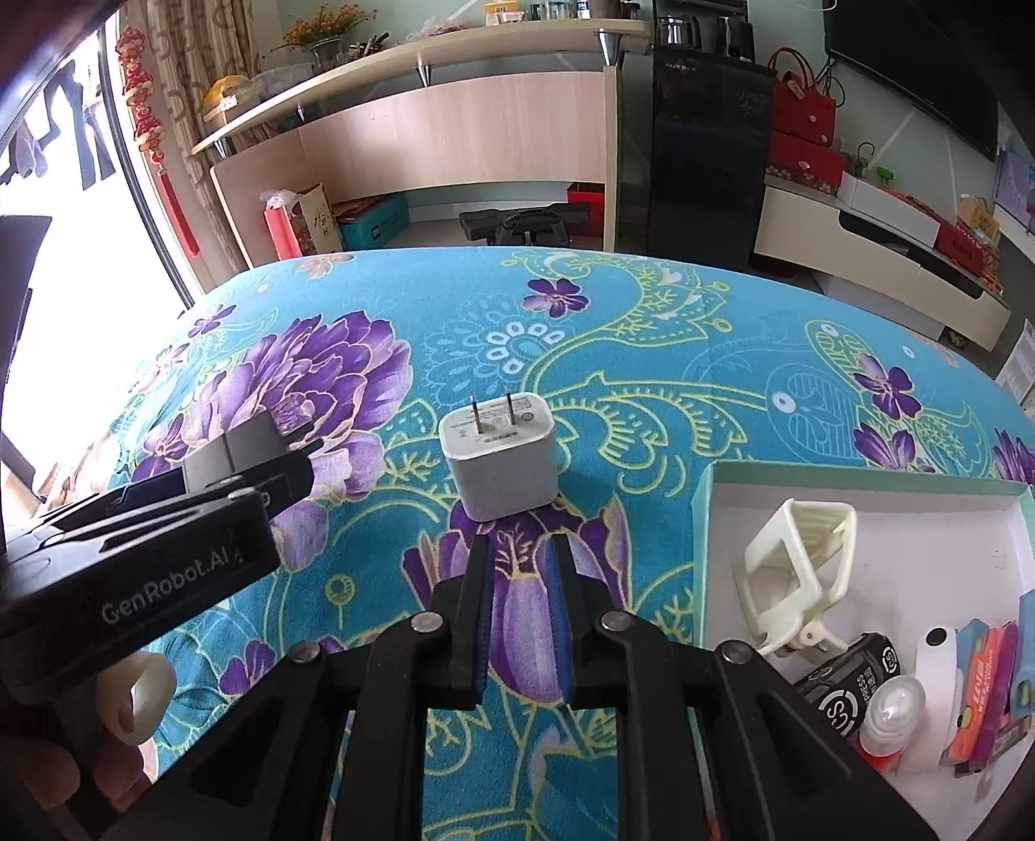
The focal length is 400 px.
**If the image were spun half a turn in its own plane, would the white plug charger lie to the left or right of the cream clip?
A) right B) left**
A) right

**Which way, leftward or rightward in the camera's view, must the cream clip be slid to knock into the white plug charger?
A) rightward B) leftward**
B) leftward

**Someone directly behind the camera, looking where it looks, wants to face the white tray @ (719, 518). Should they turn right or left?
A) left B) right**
B) right

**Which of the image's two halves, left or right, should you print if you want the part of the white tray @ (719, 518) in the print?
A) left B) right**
B) right

